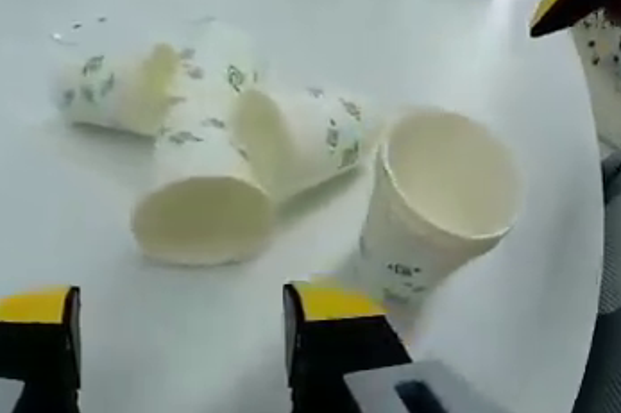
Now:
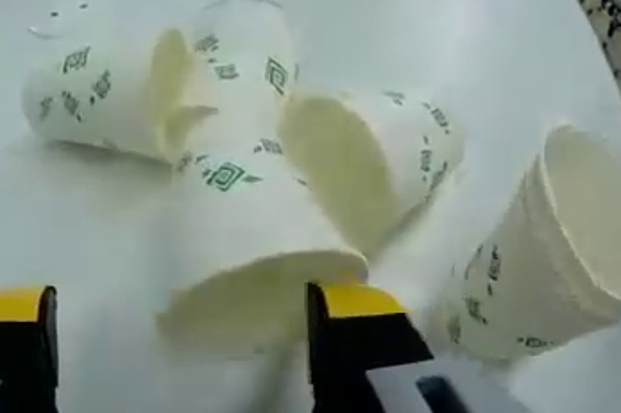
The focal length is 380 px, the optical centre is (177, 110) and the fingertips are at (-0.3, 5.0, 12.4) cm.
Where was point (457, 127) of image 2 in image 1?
[372, 116]
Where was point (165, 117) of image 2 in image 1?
[153, 105]
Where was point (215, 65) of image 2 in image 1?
[189, 69]
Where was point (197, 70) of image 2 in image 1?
[178, 72]
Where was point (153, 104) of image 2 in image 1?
[144, 96]
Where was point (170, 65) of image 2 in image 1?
[159, 68]
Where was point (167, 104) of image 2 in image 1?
[154, 96]
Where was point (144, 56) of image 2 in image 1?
[139, 62]
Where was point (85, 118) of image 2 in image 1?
[98, 106]
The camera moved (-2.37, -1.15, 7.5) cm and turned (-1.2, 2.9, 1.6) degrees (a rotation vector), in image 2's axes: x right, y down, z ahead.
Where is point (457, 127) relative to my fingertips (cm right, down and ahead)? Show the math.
In image 1: (372, 116)
Lens distortion: too large to triangulate
Estimated depth ≈ 14.8 cm
Right of the camera ≈ 13.6 cm
Down from the camera ≈ 0.9 cm
Offset = (right, down, depth) − fingertips = (13.6, 0.9, 14.8) − (-0.3, 5.0, 12.4) = (13.9, -4.1, 2.4) cm
Would closing now pinch that exact spot? no
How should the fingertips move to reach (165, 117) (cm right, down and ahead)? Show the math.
In image 1: (153, 105)
Lens distortion: small
Without the rotation = (153, 105) rotated by (1.2, -2.9, -1.6) degrees = (133, 98)
Shift in x = 133 − 165 = -32 px
Pixels from centre = 133 − 177 = -44 px
Depth = (focal length × move right − pixels from centre × move ahead) / shift = (380 × (-2.37) − (-44) × 7.5) / (-32) = (-900.6 − (-330)) / (-32) = -570.6 / (-32) = 17.8 cm
Right of the camera = (x − centre x) × depth / focal length = (165 − 177) × 17.8 / 380 = -0.6 cm
Down from the camera = (y − centre y) × depth / focal length = (117 − 110) × 17.8 / 380 = 0.3 cm
Offset = (right, down, depth) − fingertips = (-0.6, 0.3, 17.8) − (-0.3, 5.0, 12.4) = (-0.3, -4.7, 5.4) cm
Would closing now pinch that exact spot? no
